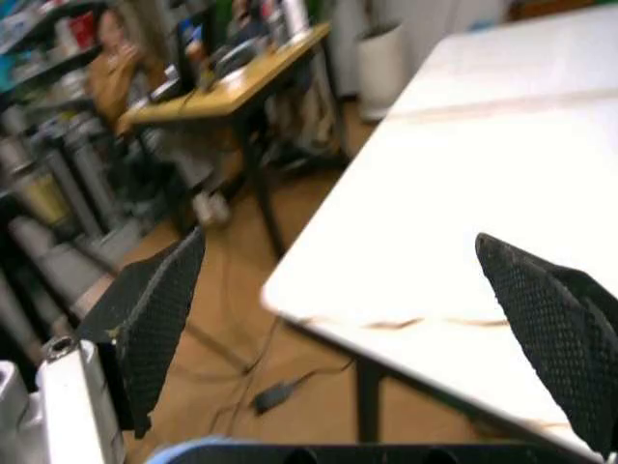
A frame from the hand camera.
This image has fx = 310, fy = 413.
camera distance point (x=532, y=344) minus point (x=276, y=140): -2.2 meters.
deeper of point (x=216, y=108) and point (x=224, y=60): Point (x=224, y=60).
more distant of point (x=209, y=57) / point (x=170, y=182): Point (x=170, y=182).
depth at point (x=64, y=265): 2.2 meters.
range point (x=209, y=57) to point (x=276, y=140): 0.7 meters.
